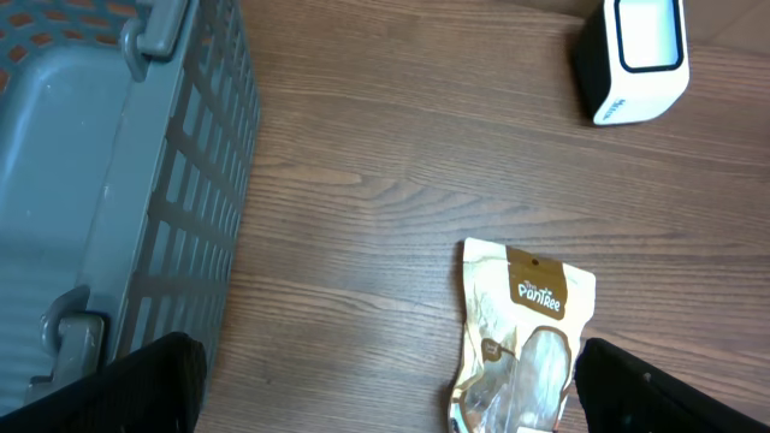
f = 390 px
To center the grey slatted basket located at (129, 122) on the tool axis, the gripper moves 0.104 metres left and 0.038 metres up.
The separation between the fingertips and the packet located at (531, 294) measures 0.315 metres.
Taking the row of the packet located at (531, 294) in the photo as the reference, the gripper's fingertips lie below it.
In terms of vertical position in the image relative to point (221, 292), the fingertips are further down.
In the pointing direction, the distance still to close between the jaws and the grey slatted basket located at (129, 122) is 0.088 metres.
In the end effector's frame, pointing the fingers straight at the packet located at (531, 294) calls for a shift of 0.139 metres right and 0.159 metres down.
